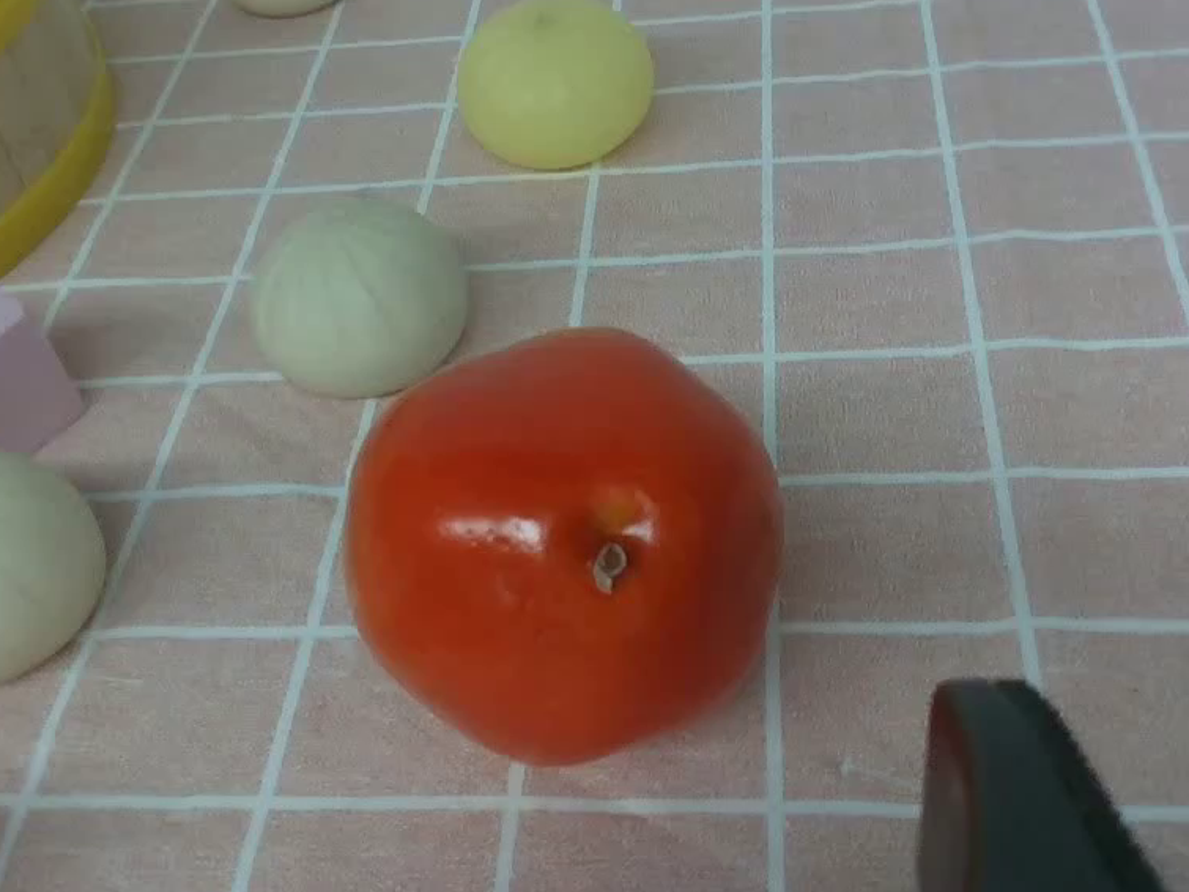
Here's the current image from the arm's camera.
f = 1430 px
1. The red fruit less wide than 6 inches?
A) No B) Yes
B
2. How far back from the lens is the red fruit?
A) 8.5 inches B) 12.7 inches
A
